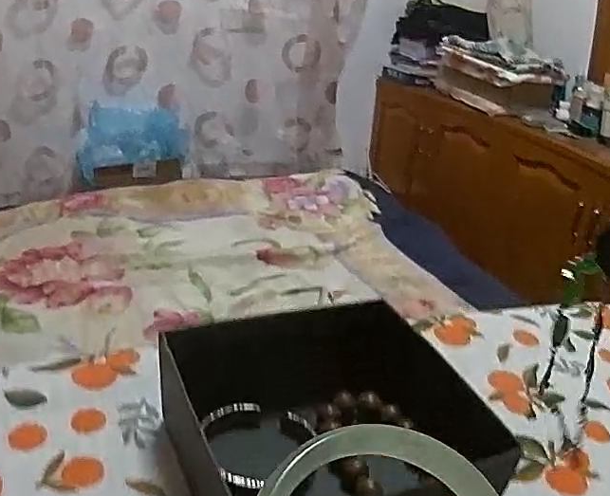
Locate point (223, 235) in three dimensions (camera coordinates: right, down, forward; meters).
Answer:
(-0.176, -0.028, 1.265)

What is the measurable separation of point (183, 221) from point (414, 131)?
46.75 inches

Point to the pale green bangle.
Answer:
[383,489]

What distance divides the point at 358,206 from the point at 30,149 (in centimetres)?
119.8

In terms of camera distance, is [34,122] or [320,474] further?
[34,122]

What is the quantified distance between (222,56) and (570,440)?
1989mm

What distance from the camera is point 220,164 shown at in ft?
7.192

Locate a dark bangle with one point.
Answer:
(249,442)

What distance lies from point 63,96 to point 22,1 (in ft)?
1.263

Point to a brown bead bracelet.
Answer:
(358, 413)

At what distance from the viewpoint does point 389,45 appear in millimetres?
2321

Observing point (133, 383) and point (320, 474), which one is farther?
point (133, 383)

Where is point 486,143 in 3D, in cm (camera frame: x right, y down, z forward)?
(58.9, -35.8, 183.9)

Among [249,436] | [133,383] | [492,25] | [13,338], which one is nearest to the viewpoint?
[249,436]

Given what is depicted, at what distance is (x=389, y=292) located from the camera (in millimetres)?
1092

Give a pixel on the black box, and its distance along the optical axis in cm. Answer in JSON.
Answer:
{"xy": [336, 337], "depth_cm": 31.7}

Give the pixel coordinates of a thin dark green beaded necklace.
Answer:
(578,346)

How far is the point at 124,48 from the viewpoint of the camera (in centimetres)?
192.8

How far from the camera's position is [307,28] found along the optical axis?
2.119 metres

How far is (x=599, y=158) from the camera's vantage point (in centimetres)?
147.9

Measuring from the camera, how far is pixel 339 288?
42.42 inches

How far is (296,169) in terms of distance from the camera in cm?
226.6
